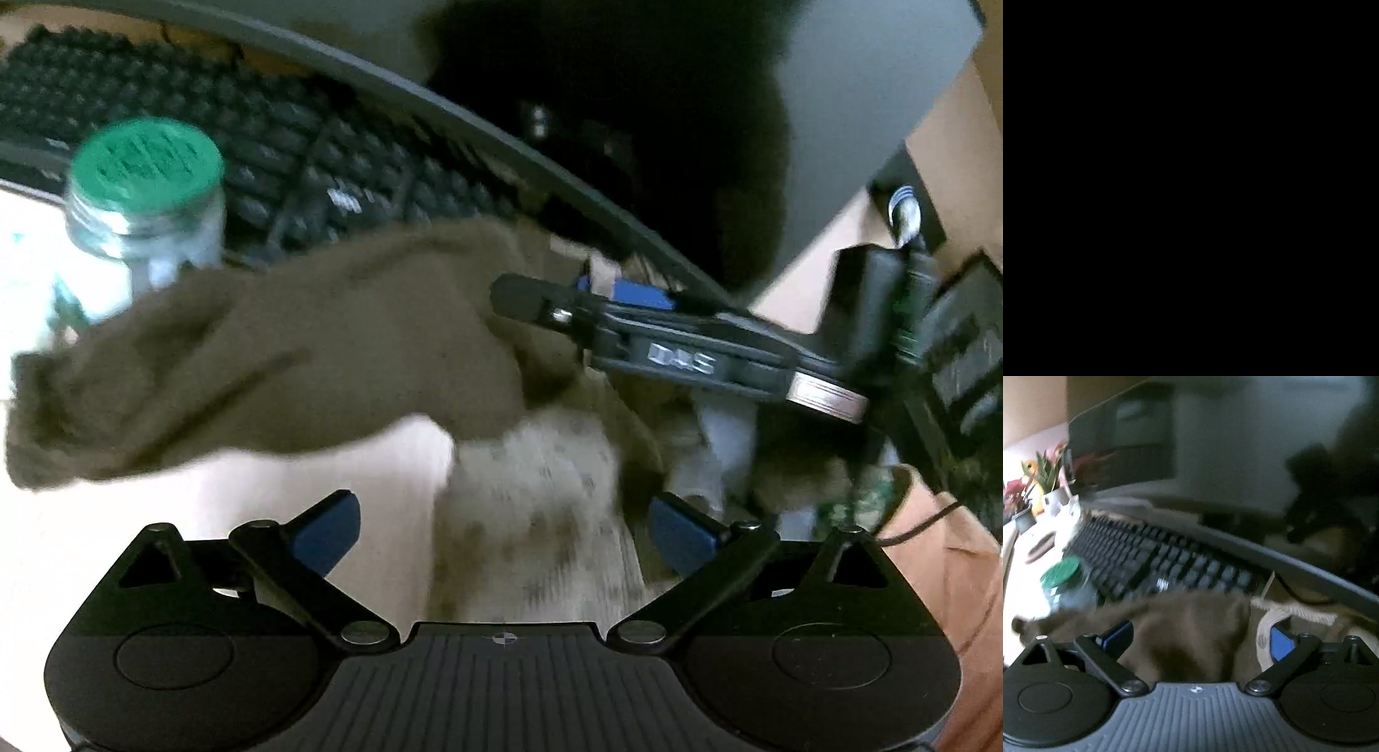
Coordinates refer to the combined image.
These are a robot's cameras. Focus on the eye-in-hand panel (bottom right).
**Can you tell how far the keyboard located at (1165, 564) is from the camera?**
That's 27.4 centimeters.

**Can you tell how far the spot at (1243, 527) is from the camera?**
That's 18.9 centimeters.

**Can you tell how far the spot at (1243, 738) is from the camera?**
That's 3.4 centimeters.

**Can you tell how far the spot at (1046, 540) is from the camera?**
That's 54.1 centimeters.

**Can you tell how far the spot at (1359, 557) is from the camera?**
That's 11.8 centimeters.

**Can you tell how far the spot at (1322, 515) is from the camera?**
That's 13.0 centimeters.

